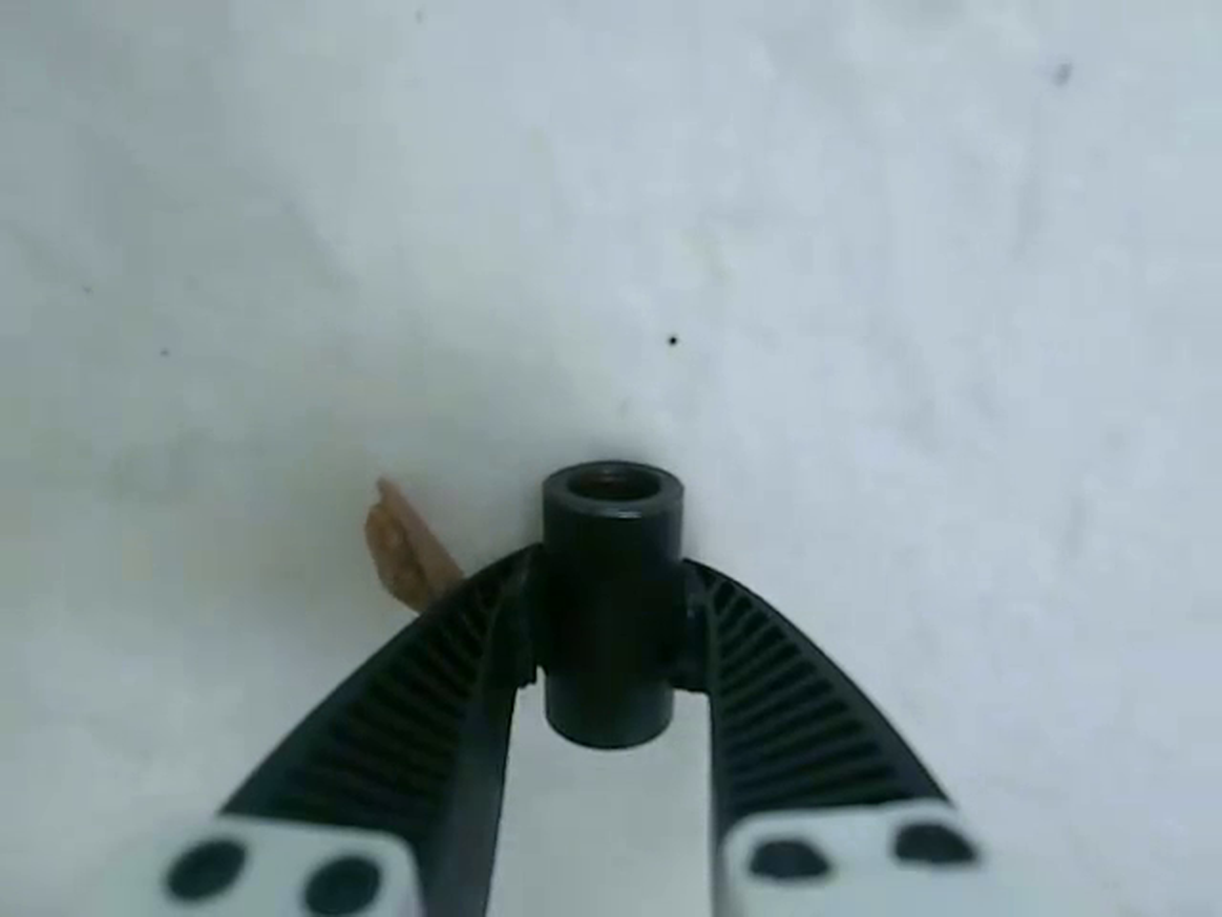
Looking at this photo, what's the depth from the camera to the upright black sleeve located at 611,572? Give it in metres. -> approx. 0.106 metres
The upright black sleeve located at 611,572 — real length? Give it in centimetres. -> approx. 3.9 centimetres
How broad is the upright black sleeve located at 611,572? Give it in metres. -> approx. 0.018 metres
